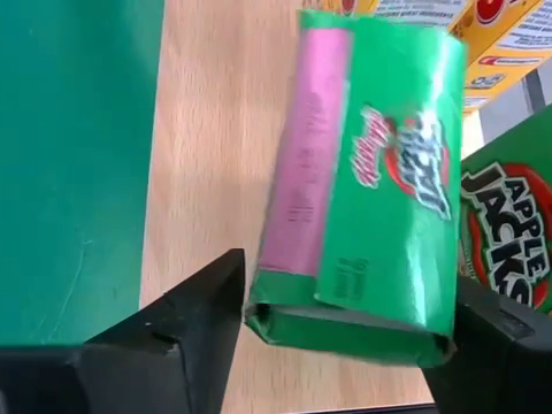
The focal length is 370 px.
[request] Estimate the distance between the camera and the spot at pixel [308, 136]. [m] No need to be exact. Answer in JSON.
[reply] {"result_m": 0.07}
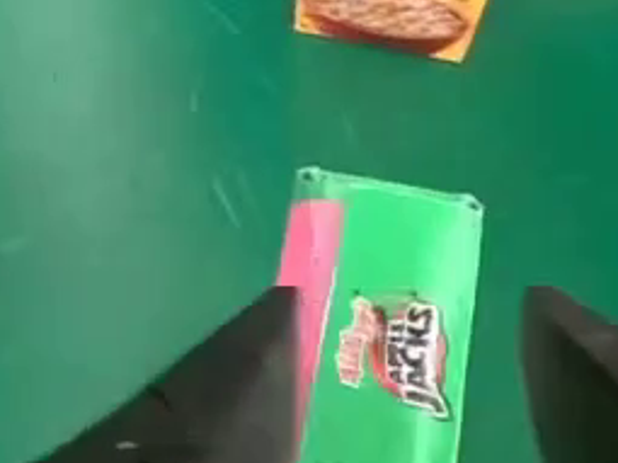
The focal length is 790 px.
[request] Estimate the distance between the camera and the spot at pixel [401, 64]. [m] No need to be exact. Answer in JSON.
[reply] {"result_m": 0.32}
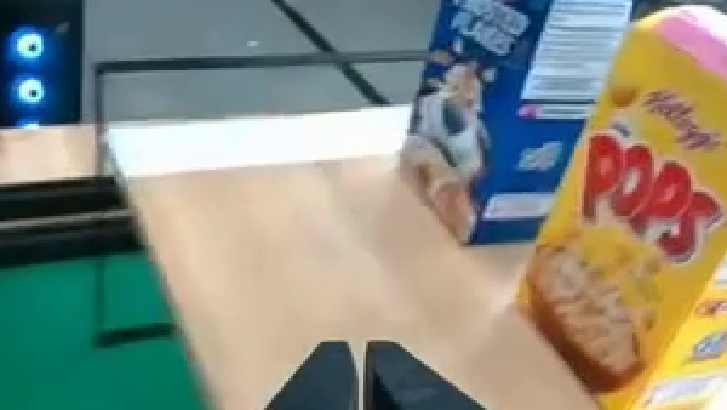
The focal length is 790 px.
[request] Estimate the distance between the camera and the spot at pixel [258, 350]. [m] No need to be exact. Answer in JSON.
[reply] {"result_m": 0.28}
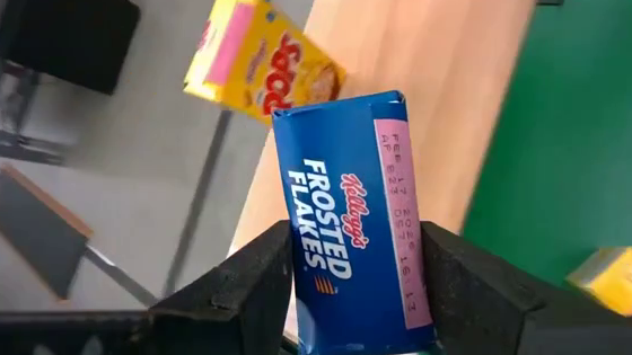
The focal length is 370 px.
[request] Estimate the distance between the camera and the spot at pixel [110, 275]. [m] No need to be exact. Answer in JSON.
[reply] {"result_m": 1.96}
